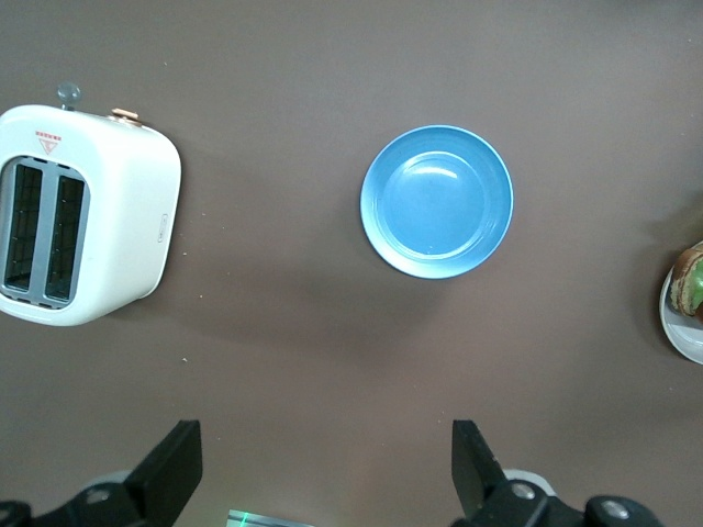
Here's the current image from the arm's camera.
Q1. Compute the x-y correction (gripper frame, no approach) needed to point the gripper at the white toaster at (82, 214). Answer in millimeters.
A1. Go 260 millimeters to the left and 93 millimeters up.

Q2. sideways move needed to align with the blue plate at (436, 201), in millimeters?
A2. It comes to 118 millimeters to the right.

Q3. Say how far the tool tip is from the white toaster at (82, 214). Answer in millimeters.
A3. I estimate 382 millimeters.

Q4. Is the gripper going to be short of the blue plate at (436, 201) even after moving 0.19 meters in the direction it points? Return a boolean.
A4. True

